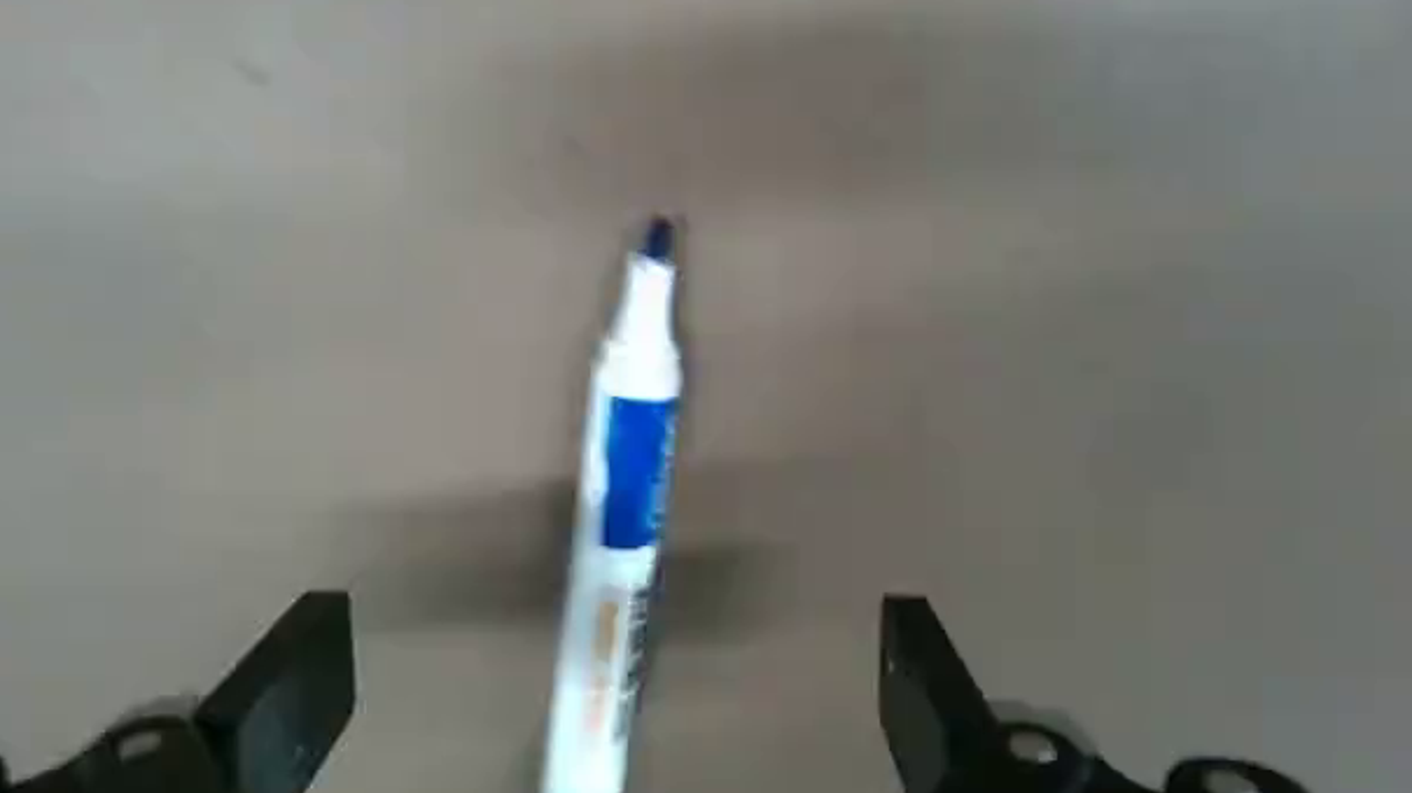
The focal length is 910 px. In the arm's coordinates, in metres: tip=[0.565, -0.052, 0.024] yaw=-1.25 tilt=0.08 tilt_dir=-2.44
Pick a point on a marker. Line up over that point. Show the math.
Marker: pixel (619, 516)
Going straight down, the gripper lands at: (623, 575)
Gap right in the picture ≈ 0.000 m
Gap up in the picture ≈ 0.013 m
Picture right, in the arm's axes = (cos(yaw), sin(yaw)) = (cos(-1.25), sin(-1.25)) = (0.315, -0.949)
Picture up, in the arm's axes = (-sin(yaw), cos(yaw)) = (0.949, 0.315)
Move = gap right × picture right + gap up × picture up = 0.000 × (0.315, -0.949) + 0.013 × (0.949, 0.315) = (0.012, 0.004) m
New position = tip + move = (0.565, -0.052) + (0.012, 0.004) = (0.577, -0.048) m
Distance to move = √(0.012² + 0.004²) = 0.013 m
Lined up before moving (within 0.02 m)? 0.013 < 0.02, so yes
